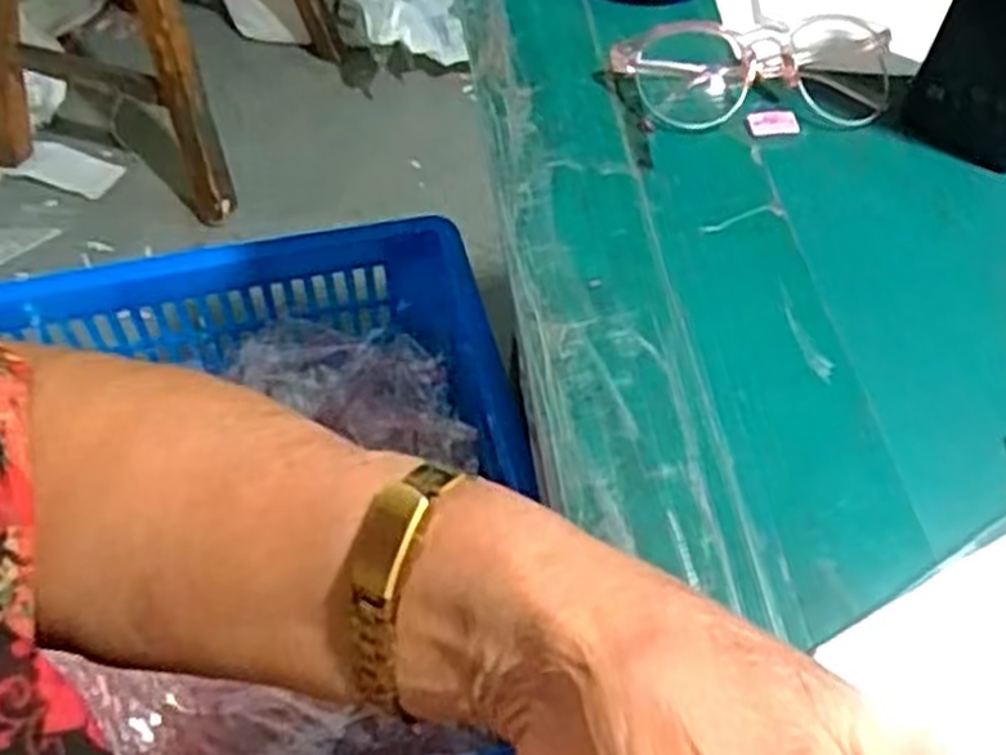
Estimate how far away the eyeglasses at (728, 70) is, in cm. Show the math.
Opposite edges: (613, 76), (888, 70)
Actual size ≈ 11.7 cm
Apparent size = √((888 - 613)² + (76 - 70)²) = 275 px
Focal length ≈ 970 px
Distance from the camera = focal length × actual size / apparent size = 970 × 11.7 / 275 = 41.3 cm
